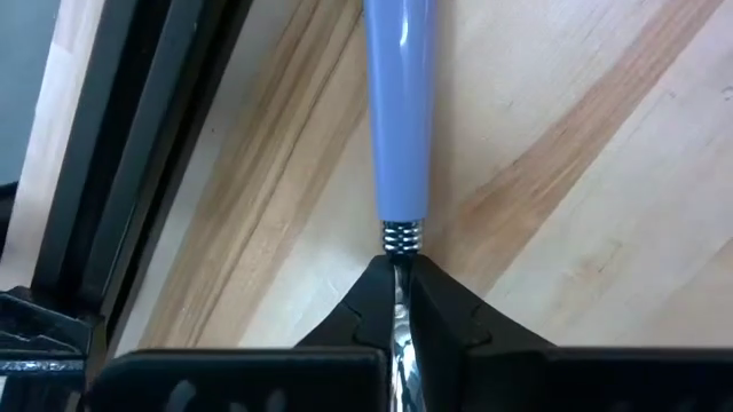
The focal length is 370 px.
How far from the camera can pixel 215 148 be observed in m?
0.099

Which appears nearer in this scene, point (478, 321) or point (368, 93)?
point (478, 321)

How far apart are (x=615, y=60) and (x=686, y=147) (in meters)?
0.027

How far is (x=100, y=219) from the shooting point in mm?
91

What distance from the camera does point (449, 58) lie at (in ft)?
0.280

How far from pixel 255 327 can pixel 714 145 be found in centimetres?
13.1

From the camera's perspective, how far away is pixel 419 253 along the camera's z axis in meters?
0.102

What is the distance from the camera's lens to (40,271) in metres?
0.098

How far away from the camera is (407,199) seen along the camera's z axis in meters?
0.089

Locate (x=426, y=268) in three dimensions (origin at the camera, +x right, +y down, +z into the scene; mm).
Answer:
(14, 15, 93)

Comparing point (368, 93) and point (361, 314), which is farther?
point (368, 93)

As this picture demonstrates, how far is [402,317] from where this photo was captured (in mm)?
95

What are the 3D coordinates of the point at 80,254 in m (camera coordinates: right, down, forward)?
(-0.074, 0.012, 0.094)

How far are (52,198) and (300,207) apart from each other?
0.062 metres

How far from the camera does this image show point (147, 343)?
0.406 feet

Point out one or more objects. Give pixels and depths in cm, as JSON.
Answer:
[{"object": "purple-handled spoon", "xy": [399, 115], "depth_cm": 8.4}]

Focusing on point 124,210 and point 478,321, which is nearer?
point 478,321

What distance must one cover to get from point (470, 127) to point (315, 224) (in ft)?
0.157
